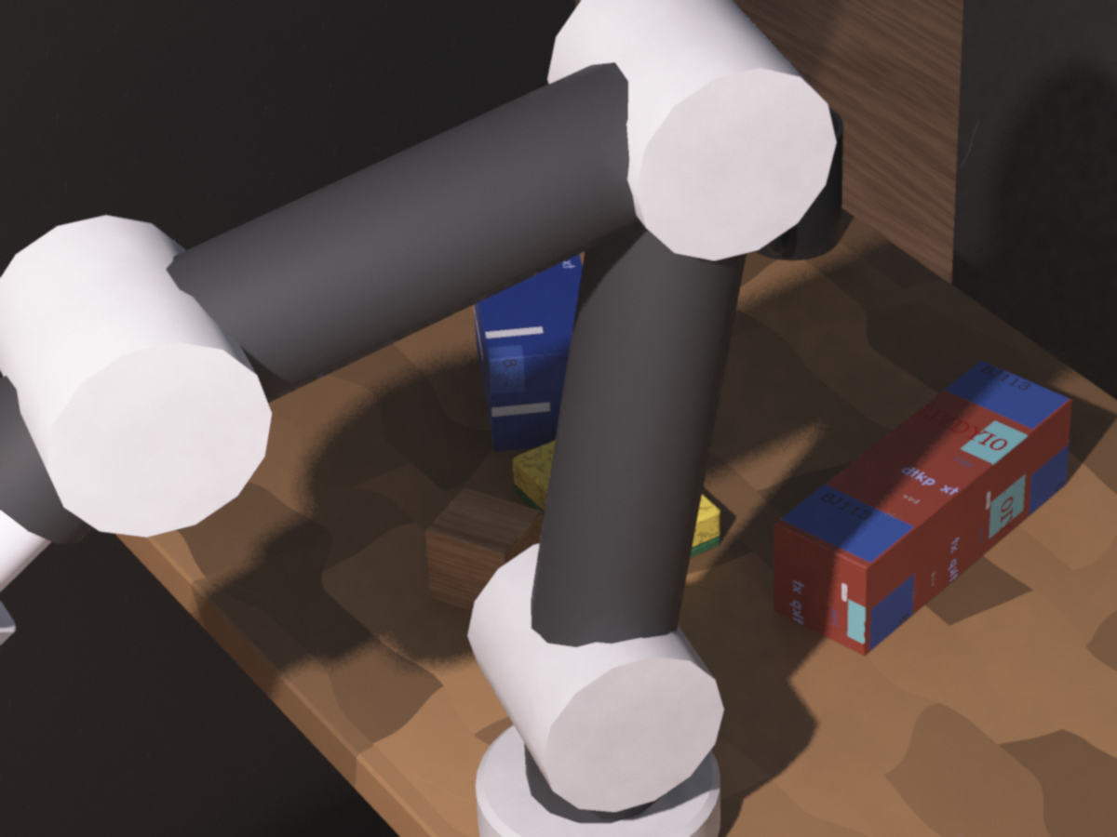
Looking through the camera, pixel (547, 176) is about 1.47 metres away.
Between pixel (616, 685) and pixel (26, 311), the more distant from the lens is pixel (616, 685).
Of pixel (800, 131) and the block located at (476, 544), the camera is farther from the block located at (476, 544).
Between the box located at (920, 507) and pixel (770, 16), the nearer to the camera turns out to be the box located at (920, 507).
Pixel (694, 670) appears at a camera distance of 1.66 metres.
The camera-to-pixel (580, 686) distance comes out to 1.64 metres.
